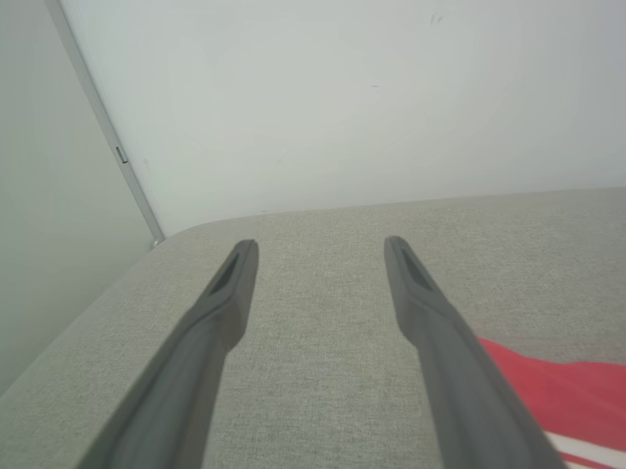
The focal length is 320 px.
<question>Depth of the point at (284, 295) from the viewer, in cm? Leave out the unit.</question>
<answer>33.1</answer>
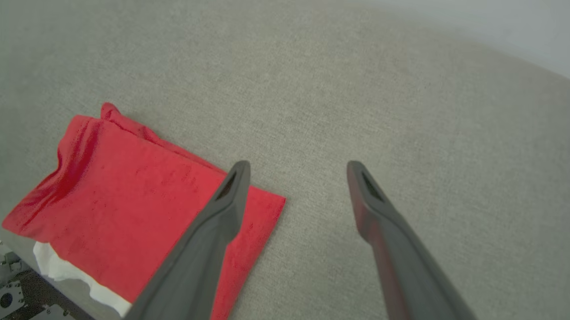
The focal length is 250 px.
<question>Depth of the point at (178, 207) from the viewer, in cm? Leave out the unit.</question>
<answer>23.8</answer>
